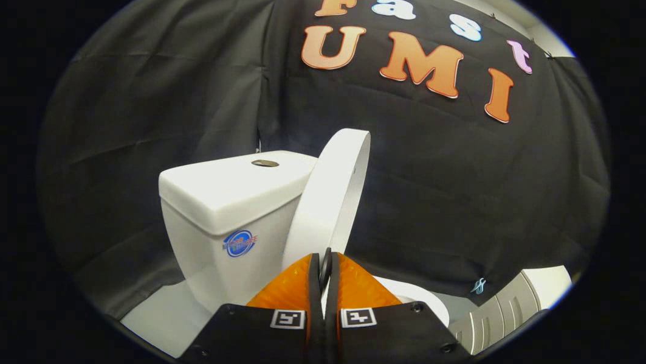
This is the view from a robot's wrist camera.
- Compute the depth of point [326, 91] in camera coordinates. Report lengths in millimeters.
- 1001 mm.
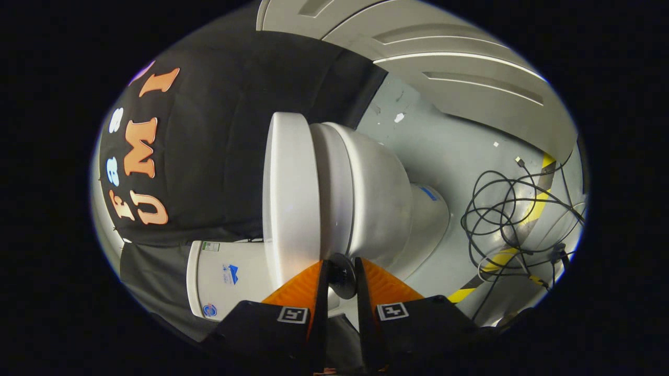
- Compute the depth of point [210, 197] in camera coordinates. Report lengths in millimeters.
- 955 mm.
